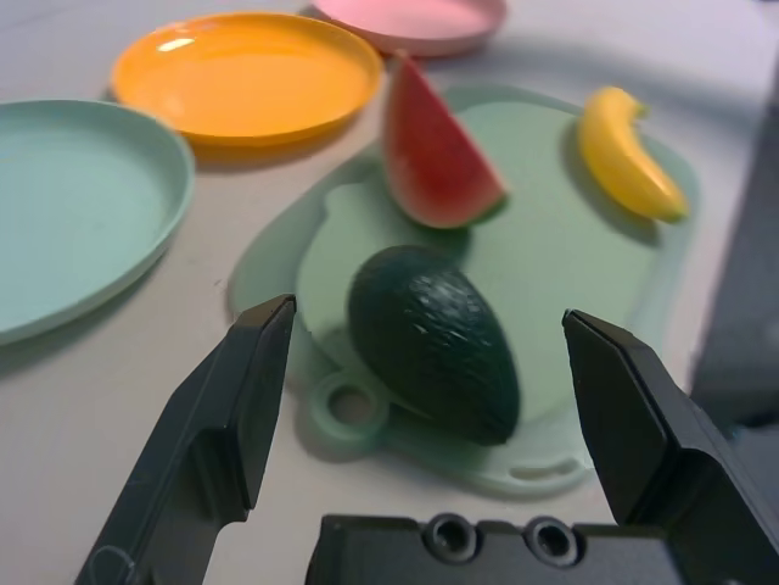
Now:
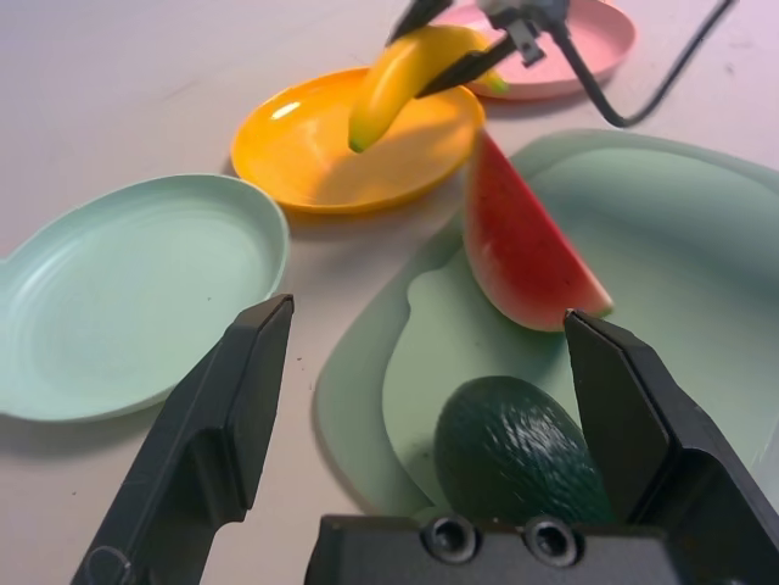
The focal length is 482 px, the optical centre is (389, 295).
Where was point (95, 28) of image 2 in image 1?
out of view
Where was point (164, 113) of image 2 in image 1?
[18, 44]
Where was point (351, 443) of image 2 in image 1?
hidden
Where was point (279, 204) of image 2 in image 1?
[180, 132]
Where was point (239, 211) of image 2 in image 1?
[130, 140]
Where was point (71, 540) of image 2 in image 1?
out of view
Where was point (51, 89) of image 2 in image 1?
out of view
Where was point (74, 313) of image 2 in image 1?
out of view
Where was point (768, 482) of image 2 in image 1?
hidden
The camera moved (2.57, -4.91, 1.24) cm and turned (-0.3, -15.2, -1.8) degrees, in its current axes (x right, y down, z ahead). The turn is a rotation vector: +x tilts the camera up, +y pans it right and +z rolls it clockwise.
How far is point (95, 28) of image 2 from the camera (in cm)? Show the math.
Same point in image 1: out of view, so can't triangulate
Estimated depth ≈ 63.5 cm
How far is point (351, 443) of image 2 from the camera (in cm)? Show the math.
Same point in image 1: hidden, so can't triangulate
Estimated depth ≈ 23.6 cm
